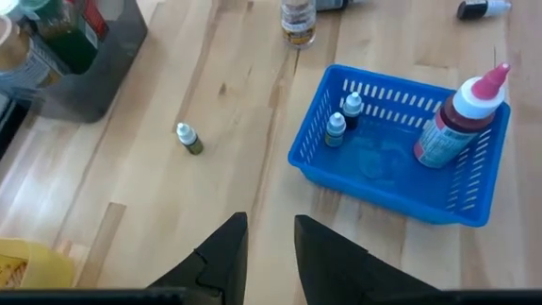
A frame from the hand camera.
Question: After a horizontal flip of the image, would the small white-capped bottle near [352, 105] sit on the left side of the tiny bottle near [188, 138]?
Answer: yes

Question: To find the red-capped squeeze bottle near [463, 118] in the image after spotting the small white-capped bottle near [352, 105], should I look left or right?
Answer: right

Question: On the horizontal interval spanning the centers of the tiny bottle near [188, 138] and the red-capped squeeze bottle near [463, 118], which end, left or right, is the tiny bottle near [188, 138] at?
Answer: left

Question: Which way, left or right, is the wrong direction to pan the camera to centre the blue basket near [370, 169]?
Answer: left

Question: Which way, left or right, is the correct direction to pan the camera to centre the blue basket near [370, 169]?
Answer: right

